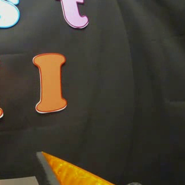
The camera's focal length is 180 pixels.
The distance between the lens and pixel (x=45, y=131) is 865 millimeters.
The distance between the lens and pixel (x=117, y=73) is 1100 millimeters.
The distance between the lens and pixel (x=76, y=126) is 959 millimeters.
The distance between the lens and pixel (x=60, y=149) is 921 millimeters.
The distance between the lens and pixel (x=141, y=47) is 1145 millimeters.
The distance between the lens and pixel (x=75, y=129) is 955 millimeters.
